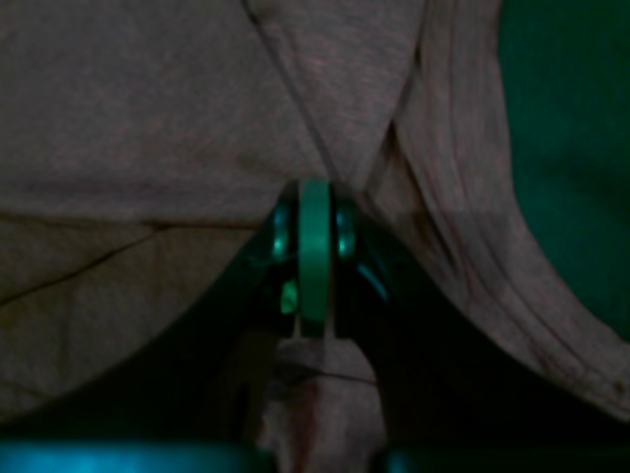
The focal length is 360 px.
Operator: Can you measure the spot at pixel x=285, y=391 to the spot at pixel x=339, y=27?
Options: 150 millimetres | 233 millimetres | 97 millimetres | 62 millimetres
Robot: 150 millimetres
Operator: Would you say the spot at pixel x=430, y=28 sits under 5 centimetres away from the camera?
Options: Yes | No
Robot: No
